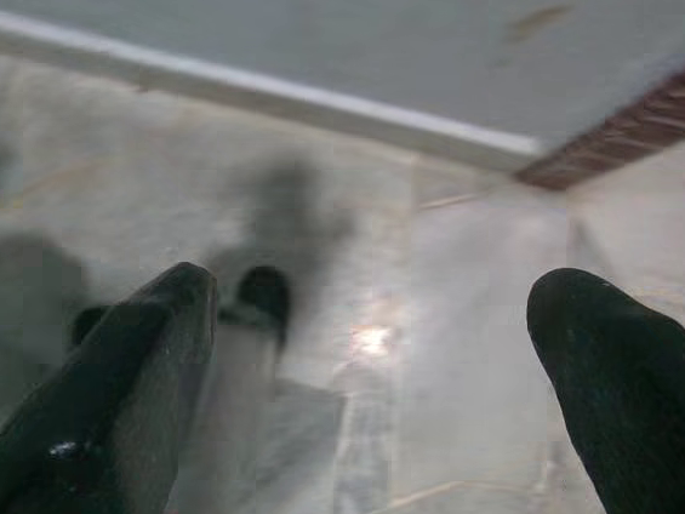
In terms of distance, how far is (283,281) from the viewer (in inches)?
25.10

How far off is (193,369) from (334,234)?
556mm

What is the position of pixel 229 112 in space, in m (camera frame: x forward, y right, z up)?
(0.642, -0.148, 0.189)

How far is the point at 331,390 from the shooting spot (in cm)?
63.5

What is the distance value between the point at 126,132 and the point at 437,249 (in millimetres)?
435

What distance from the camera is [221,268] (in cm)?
63.6

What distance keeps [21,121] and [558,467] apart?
84.0cm

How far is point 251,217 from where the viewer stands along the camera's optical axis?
0.64 metres

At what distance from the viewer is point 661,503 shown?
6.5 centimetres

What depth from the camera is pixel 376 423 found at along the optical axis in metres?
0.64

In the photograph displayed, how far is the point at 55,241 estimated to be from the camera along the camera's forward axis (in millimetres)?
637

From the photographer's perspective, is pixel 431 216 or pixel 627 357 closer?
pixel 627 357

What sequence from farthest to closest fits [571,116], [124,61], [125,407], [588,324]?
[124,61] > [571,116] > [588,324] > [125,407]

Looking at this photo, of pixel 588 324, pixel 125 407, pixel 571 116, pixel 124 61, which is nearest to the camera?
pixel 125 407

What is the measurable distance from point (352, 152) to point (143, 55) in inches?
10.71

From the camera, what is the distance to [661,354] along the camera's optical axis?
0.07m

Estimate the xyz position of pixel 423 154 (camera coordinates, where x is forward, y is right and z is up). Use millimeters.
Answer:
(646, 106, 134)

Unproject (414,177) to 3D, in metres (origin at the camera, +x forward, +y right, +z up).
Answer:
(0.646, 0.093, 0.103)

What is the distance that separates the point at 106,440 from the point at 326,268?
584 mm

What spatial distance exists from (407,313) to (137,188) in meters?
0.39

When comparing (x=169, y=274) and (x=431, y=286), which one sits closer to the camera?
(x=169, y=274)

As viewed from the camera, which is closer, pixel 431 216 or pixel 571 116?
pixel 571 116

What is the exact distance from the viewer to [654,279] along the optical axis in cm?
65.0
